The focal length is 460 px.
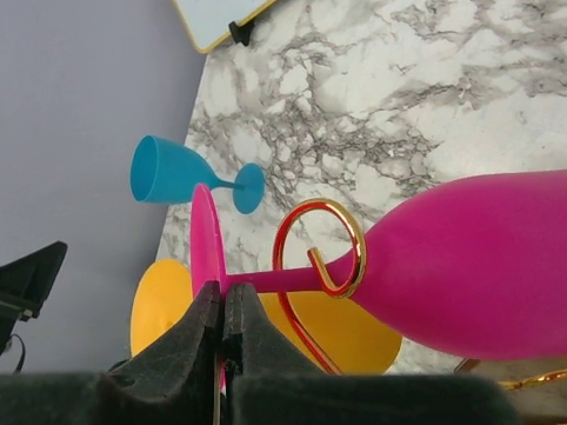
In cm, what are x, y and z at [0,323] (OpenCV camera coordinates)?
(-32.7, 12.8, 50.4)

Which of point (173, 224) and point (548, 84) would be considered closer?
point (548, 84)

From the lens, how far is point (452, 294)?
169 millimetres

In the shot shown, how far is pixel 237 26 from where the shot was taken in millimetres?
686

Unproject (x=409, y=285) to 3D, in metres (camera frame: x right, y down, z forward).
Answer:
(0.046, 0.027, 0.172)

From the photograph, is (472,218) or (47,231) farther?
(47,231)

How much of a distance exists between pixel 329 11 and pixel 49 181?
0.527 metres

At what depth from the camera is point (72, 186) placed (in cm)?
78.9

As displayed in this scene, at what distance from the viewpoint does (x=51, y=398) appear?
0.103 feet

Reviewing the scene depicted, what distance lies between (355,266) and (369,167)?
1.136ft

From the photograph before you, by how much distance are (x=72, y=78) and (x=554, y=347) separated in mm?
766

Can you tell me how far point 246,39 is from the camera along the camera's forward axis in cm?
70.0

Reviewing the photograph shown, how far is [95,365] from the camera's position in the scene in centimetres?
92.6

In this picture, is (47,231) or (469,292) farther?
(47,231)

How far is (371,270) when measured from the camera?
17.7 centimetres

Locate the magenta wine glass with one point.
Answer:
(506, 258)

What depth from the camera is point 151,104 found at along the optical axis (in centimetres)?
82.8

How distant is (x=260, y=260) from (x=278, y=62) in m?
0.275
